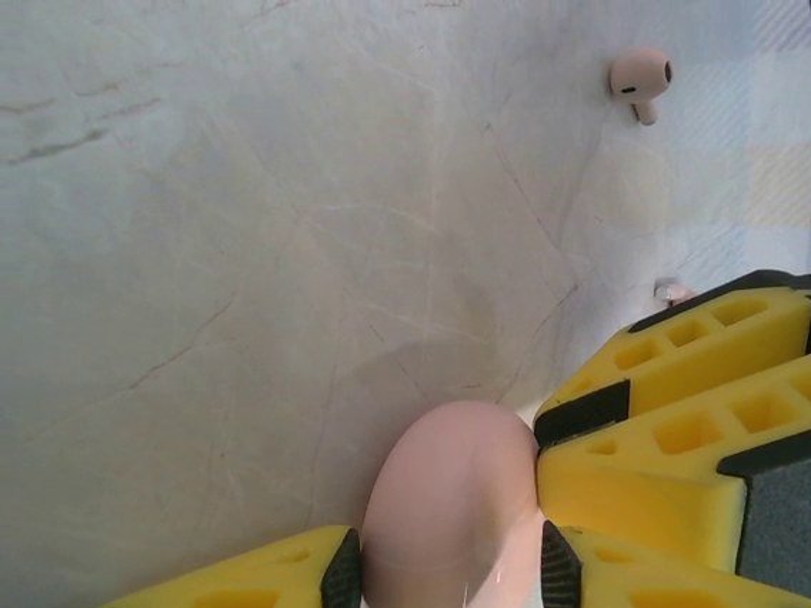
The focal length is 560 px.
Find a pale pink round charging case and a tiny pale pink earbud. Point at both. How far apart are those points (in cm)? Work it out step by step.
Pale pink round charging case: at (451, 531), depth ≈ 9.0 cm
Tiny pale pink earbud: at (643, 72), depth ≈ 15.3 cm
Offset across the image ≈ 11.8 cm
Depth offset = 15.3 − 9.0 = 6.3 cm
Straight-line distance = √(offset across the image² + depth offset²) = √(11.8² + 6.3²) = 13.4 cm
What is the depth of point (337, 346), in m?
0.094
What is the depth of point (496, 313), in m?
0.130
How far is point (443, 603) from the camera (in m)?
0.089
